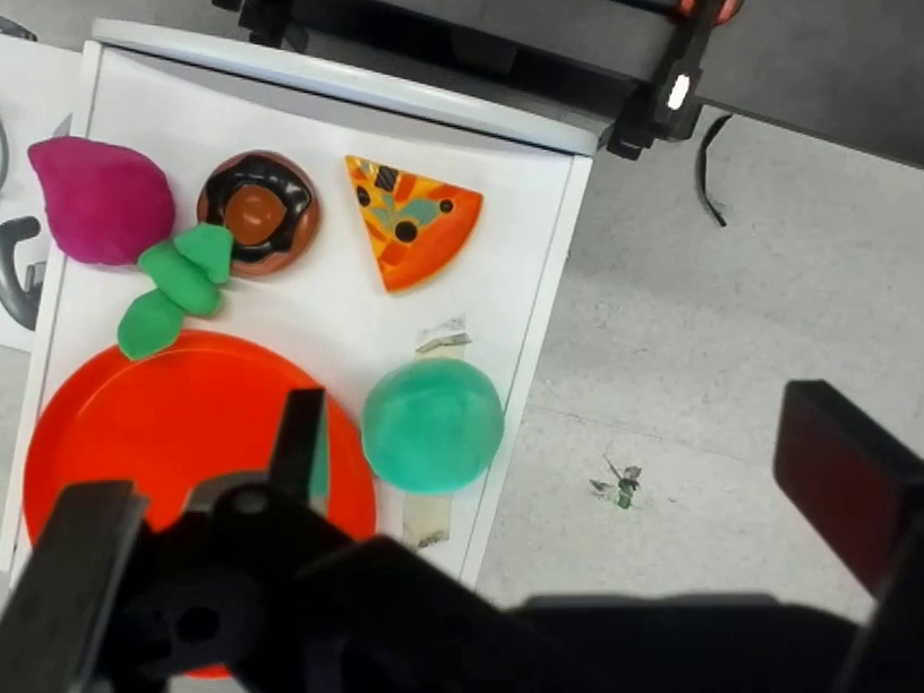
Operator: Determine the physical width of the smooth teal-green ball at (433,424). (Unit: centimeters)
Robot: Approx. 7 centimeters
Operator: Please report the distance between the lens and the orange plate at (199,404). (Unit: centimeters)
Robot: Approx. 43 centimeters
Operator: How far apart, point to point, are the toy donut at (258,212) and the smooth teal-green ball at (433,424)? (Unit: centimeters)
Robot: Approx. 13 centimeters
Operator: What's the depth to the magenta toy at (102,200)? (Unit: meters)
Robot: Approx. 0.38 meters
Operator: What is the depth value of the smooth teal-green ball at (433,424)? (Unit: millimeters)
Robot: Approx. 369 millimeters
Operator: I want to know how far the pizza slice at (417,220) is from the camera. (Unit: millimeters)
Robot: Approx. 397 millimeters
